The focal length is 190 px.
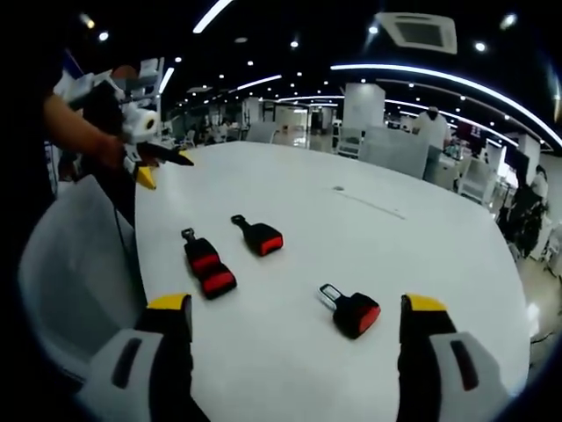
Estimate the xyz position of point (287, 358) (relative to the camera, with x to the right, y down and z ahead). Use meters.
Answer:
(0.000, 0.159, 0.163)

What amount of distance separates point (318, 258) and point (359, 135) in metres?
3.090

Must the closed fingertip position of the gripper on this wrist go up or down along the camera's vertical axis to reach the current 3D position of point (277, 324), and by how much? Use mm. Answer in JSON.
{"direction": "down", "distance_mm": 75}

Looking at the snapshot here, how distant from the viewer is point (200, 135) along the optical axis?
16.641 feet

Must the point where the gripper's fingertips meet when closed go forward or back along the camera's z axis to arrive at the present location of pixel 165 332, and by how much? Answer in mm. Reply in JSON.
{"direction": "back", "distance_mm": 62}

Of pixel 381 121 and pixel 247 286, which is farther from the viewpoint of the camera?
pixel 381 121

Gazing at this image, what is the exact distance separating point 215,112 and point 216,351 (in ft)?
22.174

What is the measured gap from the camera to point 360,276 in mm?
278

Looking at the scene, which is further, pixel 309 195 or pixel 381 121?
pixel 381 121

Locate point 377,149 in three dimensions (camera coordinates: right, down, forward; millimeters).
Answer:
(581, -433, 1052)

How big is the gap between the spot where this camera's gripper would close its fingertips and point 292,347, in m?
0.104

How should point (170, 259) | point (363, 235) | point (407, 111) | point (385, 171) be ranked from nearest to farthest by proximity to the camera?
point (170, 259) → point (363, 235) → point (385, 171) → point (407, 111)

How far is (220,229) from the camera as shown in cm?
38.6

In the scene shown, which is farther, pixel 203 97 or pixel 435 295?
pixel 203 97

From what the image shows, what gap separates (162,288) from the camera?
8.94 inches

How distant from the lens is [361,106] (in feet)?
13.444

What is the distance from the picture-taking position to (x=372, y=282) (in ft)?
0.867

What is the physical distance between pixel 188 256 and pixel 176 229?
153 mm

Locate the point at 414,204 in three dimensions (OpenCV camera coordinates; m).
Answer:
(0.456, -0.041, 0.557)

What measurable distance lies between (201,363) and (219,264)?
0.152 metres

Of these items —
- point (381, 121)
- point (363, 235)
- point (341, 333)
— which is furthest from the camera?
point (381, 121)

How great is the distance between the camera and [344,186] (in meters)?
0.658

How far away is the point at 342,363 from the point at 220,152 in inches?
54.23

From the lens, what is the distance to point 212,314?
207 millimetres

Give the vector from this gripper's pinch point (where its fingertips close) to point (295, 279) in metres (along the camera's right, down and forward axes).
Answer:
(0.008, 0.036, 0.149)

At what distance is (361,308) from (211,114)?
6.754 m

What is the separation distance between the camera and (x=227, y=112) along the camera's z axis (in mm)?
5457
